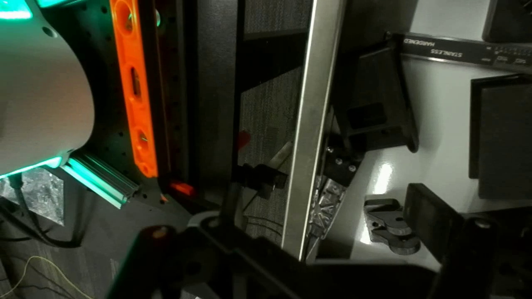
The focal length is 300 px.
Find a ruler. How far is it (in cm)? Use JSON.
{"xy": [501, 56], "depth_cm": 20.0}
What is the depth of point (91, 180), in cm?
36.1
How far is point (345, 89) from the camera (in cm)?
20.2
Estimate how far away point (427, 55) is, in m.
0.217
